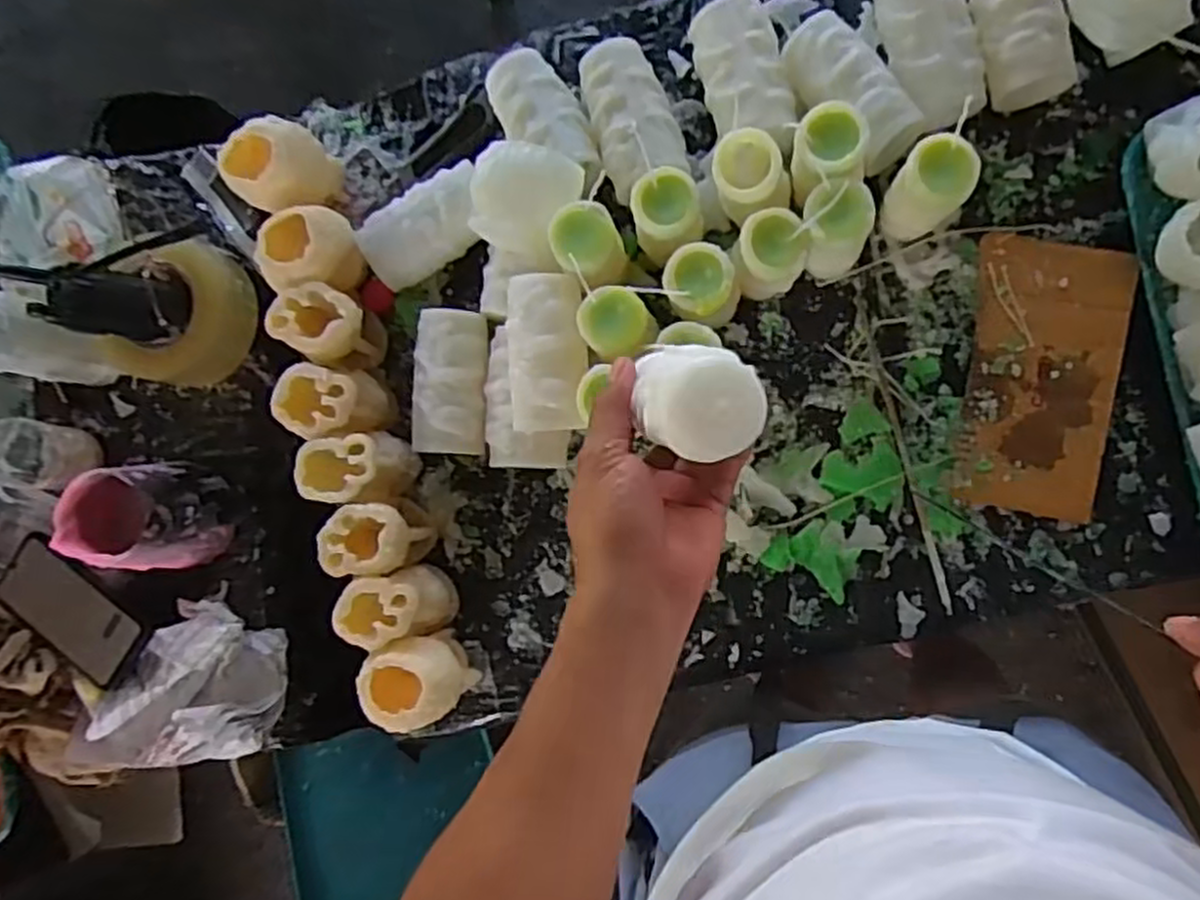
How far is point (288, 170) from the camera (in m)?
0.651
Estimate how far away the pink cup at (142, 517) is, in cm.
68.5
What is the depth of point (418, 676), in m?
0.627
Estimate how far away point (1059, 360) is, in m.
0.611
